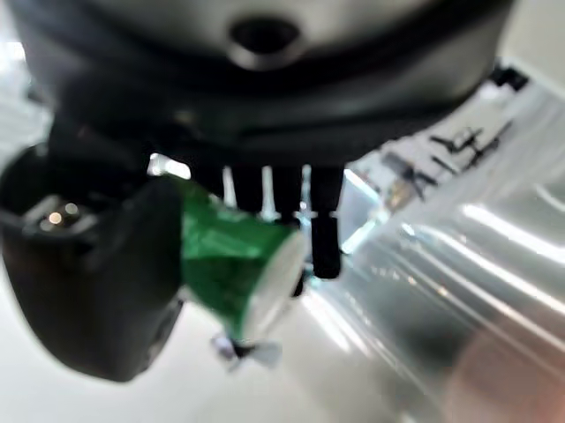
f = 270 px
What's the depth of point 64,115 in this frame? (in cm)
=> 6.1 cm.
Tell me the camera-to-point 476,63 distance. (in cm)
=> 6.1 cm.
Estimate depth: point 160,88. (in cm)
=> 5.6 cm.
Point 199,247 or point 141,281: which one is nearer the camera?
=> Point 141,281.
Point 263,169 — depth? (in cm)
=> 11.9 cm.
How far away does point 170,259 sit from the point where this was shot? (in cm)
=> 7.6 cm.
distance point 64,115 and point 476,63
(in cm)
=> 9.5 cm.
